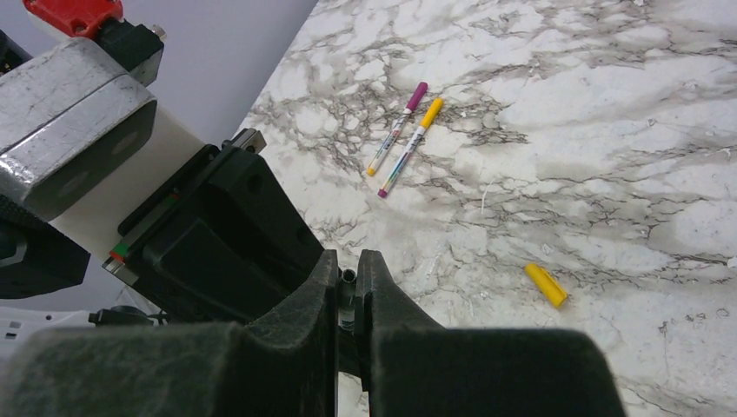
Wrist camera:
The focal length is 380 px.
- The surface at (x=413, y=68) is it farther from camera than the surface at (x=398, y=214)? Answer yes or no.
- yes
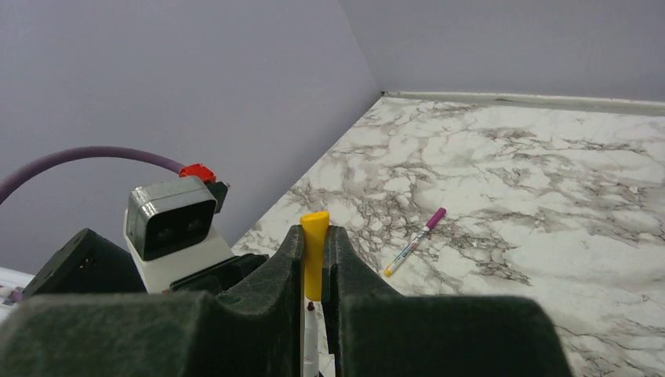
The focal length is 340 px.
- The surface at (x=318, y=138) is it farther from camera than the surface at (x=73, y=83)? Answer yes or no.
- yes
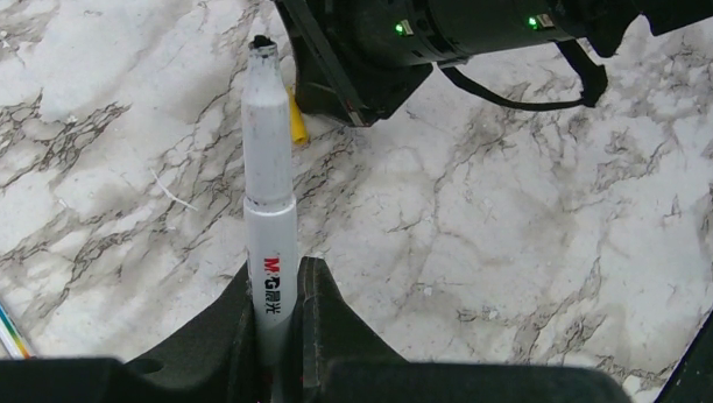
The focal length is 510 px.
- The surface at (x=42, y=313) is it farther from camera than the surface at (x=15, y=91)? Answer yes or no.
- no
